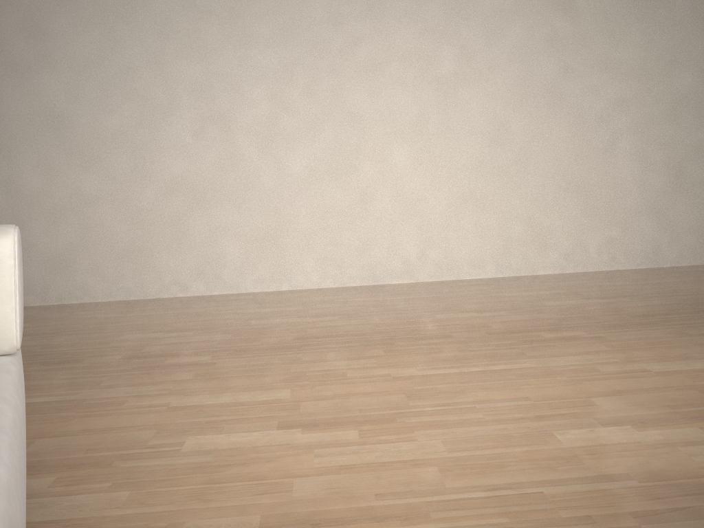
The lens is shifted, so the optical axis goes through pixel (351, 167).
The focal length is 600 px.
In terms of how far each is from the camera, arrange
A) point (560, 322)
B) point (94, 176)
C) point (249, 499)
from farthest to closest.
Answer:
1. point (94, 176)
2. point (560, 322)
3. point (249, 499)

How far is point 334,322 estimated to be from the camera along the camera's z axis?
115 inches

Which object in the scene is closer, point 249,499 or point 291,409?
point 249,499

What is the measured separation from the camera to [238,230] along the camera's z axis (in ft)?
13.3

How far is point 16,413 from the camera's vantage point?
709 millimetres

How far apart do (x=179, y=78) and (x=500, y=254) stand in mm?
2507

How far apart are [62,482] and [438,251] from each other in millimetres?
3058

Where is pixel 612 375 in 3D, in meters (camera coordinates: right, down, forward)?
(0.81, 0.65, 1.87)

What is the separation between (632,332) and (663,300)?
0.77 m

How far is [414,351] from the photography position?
2.29m

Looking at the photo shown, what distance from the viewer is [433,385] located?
1.87 meters

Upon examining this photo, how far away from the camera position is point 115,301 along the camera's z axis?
156 inches

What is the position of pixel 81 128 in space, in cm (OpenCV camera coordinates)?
(-182, -26, 404)

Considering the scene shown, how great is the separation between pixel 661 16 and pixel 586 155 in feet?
3.78

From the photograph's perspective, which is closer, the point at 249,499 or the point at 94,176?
the point at 249,499

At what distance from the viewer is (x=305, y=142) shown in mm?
4121

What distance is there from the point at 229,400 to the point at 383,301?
5.53 feet

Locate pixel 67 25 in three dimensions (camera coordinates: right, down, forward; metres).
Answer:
(-1.92, -0.96, 4.07)

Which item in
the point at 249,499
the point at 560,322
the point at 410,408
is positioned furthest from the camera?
the point at 560,322

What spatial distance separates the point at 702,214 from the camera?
4.25 m

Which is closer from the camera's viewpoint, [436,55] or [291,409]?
[291,409]

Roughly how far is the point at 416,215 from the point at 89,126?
2.29 metres

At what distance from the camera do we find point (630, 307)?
2.89 m
